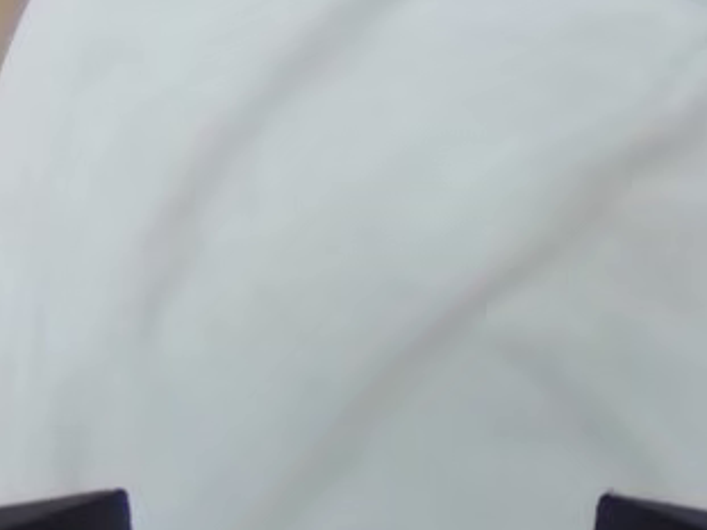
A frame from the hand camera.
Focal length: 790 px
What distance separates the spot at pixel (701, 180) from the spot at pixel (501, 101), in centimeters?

9.3 cm

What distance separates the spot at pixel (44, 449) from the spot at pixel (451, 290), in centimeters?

13.7 cm

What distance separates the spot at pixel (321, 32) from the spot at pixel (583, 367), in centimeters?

14.7 cm

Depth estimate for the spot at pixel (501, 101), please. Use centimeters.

27.8 cm

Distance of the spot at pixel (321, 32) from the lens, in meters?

0.266 m

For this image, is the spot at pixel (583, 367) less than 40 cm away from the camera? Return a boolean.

true

